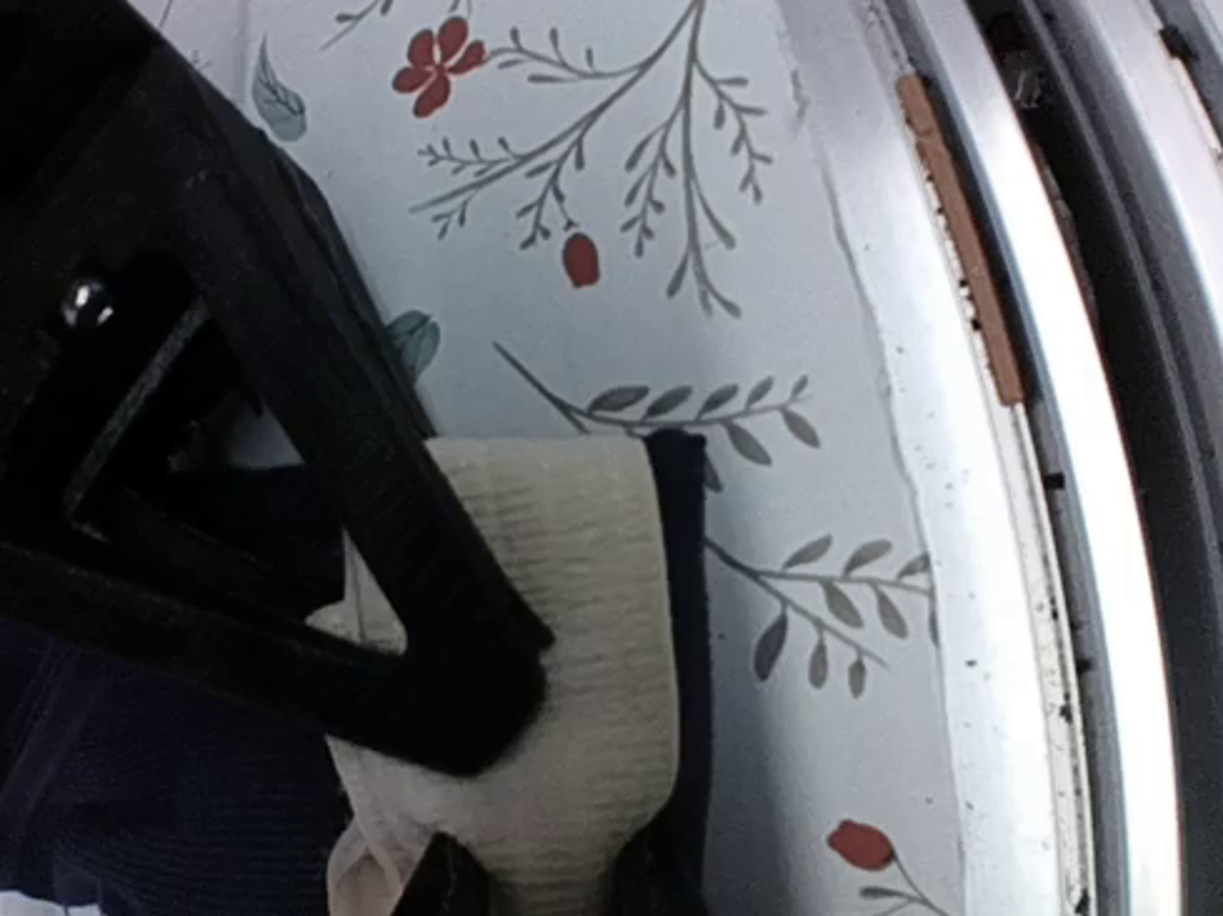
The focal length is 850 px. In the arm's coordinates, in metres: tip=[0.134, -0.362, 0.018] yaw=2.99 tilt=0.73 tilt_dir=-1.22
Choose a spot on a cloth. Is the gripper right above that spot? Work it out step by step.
Cloth: pixel (566, 509)
Where the gripper would land: (553, 860)
Gap right in the picture ≈ 0.004 m
Gap up in the picture ≈ 0.042 m
Picture right, in the arm's axes = (cos(yaw), sin(yaw)) = (cos(2.99), sin(2.99)) = (-0.989, 0.151)
Picture up, in the arm's axes = (-sin(yaw), cos(yaw)) = (-0.151, -0.989)
Move = gap right × picture right + gap up × picture up = 0.004 × (-0.989, 0.151) + 0.042 × (-0.151, -0.989) = (-0.010, -0.041) m
New position = tip + move = (0.134, -0.362) + (-0.010, -0.041) = (0.124, -0.403) m
Distance to move = √((-0.010)² + (-0.041)²) = 0.042 m
Lined up (within 0.02 m)? 0.042 ≥ 0.02, so no
